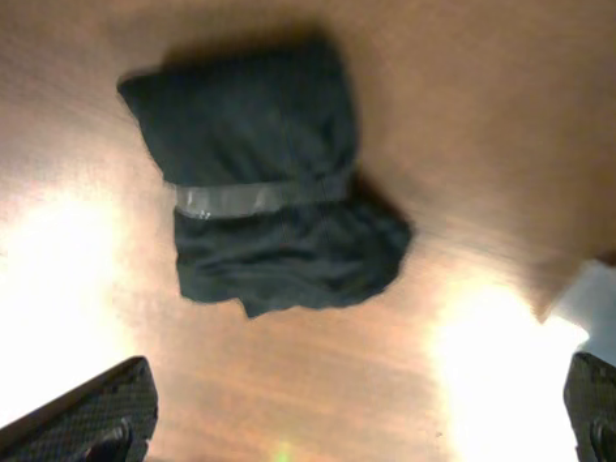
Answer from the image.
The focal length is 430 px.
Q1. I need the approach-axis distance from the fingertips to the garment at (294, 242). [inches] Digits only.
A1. 5.5

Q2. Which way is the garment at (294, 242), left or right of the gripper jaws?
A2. left

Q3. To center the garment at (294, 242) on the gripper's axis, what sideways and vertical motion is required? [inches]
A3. 1.5 to the left, 1.5 down

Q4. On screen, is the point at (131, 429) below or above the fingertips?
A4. below

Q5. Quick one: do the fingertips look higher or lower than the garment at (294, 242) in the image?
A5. lower

